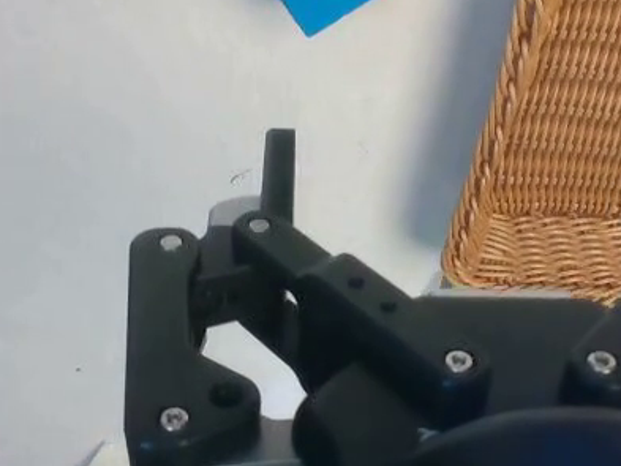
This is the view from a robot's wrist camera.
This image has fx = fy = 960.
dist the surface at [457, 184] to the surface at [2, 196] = 280 mm.
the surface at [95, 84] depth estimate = 548 mm.
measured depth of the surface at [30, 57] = 535 mm.
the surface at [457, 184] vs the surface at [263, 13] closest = The surface at [263, 13].
